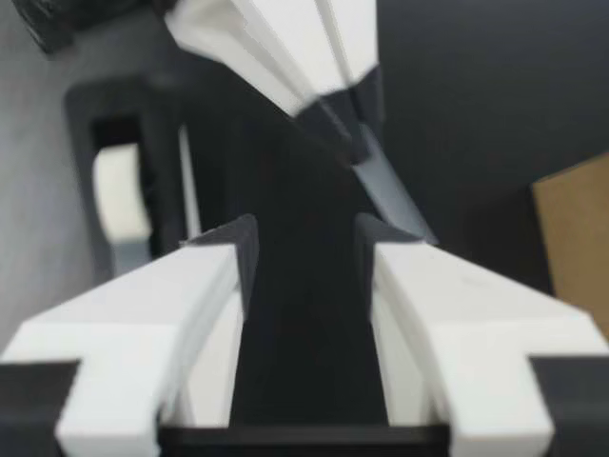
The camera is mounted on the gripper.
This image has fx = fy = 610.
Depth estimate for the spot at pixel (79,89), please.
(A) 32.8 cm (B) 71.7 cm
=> A
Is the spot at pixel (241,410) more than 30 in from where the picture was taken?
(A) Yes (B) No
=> B
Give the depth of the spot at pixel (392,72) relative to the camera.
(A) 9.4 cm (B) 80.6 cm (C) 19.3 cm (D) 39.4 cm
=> D
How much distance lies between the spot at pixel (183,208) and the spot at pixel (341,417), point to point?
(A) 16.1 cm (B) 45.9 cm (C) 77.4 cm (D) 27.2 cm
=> A
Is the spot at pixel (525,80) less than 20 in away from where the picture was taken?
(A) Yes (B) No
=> A
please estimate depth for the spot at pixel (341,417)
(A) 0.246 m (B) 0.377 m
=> B
